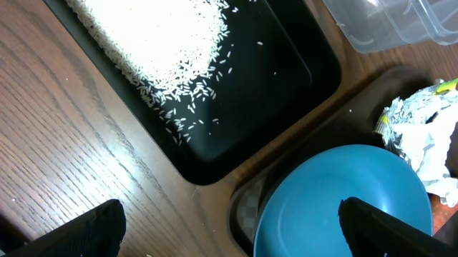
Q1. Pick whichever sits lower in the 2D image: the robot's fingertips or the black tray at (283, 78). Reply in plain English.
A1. The robot's fingertips are lower in the 2D image.

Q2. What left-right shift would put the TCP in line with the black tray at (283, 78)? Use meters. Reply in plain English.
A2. To line the gripper up with the black tray at (283, 78), it needs to move 0.059 meters right.

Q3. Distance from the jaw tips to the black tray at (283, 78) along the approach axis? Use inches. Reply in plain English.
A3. The remaining forward travel before the fingers are even with the black tray at (283, 78) is 7.3 inches.

